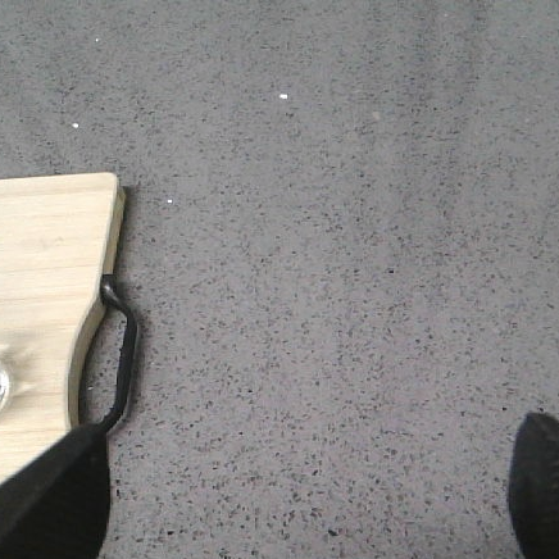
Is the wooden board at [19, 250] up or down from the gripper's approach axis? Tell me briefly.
It's down.

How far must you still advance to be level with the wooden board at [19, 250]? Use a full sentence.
The remaining forward travel before the fingers are even with the wooden board is 256 mm.

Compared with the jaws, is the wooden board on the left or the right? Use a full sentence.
To line up with the wooden board, the gripper must shift left.

